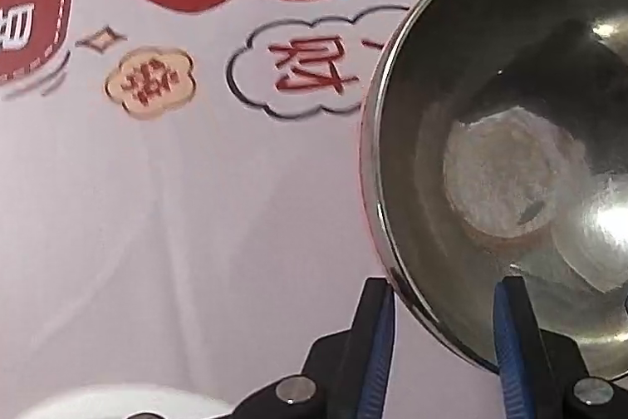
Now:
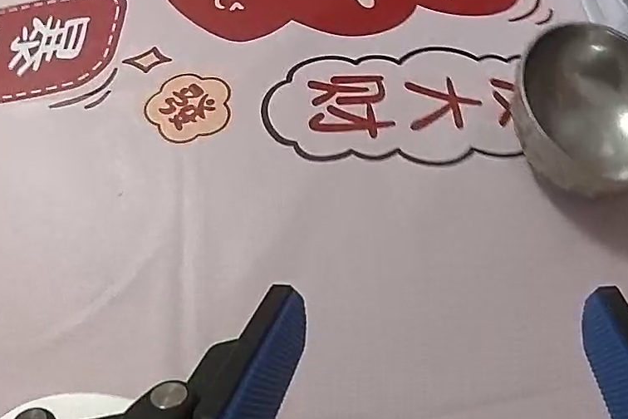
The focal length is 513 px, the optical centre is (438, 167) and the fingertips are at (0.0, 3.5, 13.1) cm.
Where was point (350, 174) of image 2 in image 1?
[324, 130]
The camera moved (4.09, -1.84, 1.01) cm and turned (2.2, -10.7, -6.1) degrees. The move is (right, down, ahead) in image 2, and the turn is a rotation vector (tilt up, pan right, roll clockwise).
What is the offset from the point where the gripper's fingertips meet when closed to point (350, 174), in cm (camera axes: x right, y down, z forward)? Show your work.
In image 1: (324, 130)
Lens distortion: small
With the camera's turn undone = (324, 130) rotated by (-2.2, 10.7, 6.1) degrees = (425, 144)
Parallax in x = 425 − 350 = 75 px
Pixels from centre = 425 − 438 = -13 px
Depth = (focal length × move right − pixels from centre × move ahead) / parallax = (513 × 4.09 − (-13) × 1.01) / 75 = (2098.17 − (-13.13)) / 75 = 2111.3 / 75 = 28.2 cm
Right of the camera = (x − centre x) × depth / focal length = (350 − 438) × 28.2 / 513 = -4.8 cm
Down from the camera = (y − centre y) × depth / focal length = (174 − 167) × 28.2 / 513 = 0.4 cm
From the fingertips = (right, down, depth) − fingertips = (-4.8, 0.4, 28.2) − (0.0, 3.5, 13.1) = (-4.8, -3.1, 15.1) cm
Would the fingertips close on that exact spot? no
